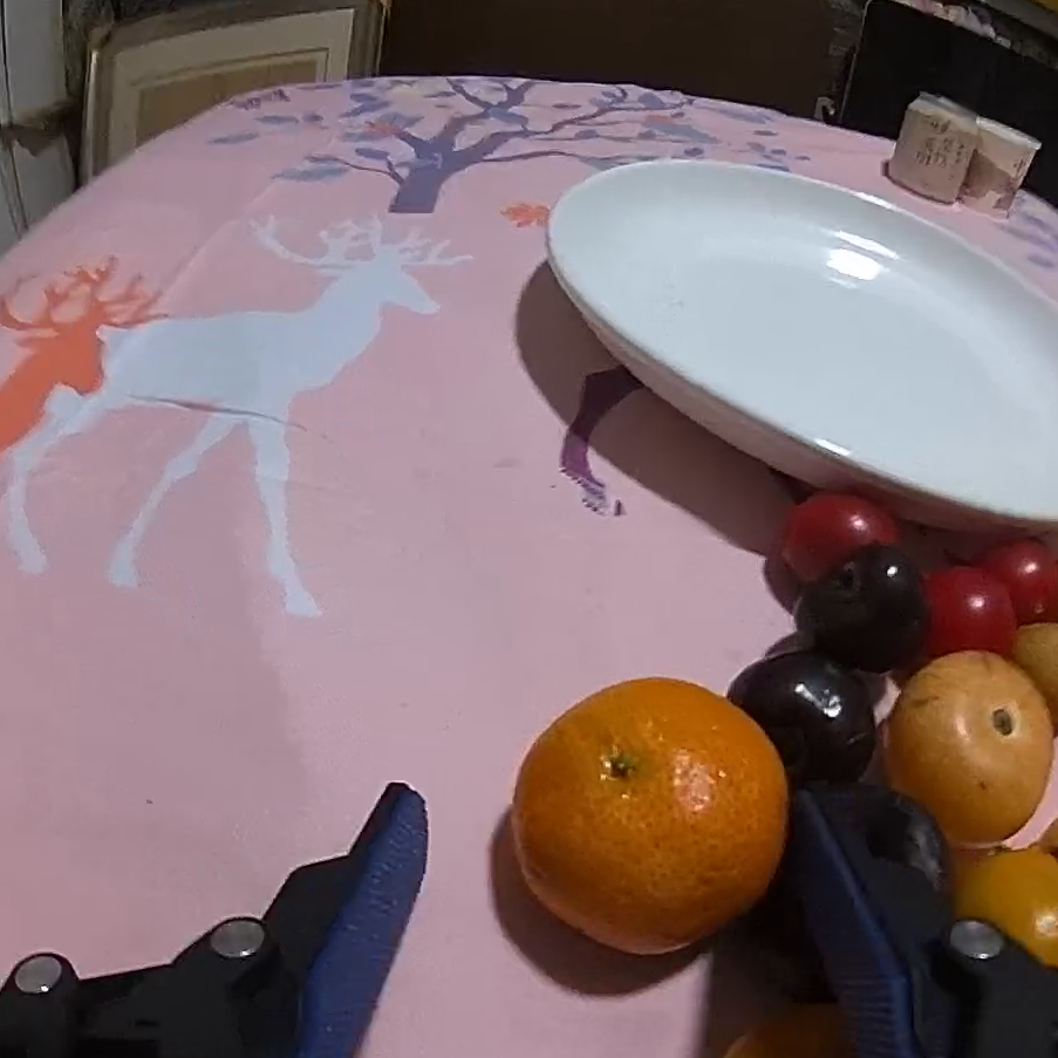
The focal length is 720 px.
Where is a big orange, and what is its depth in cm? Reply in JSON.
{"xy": [650, 797], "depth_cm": 10.4}
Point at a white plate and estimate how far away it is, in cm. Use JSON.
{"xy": [839, 336], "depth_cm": 27.1}
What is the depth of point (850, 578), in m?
0.16
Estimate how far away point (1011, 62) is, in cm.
89.2
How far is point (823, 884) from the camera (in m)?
0.10
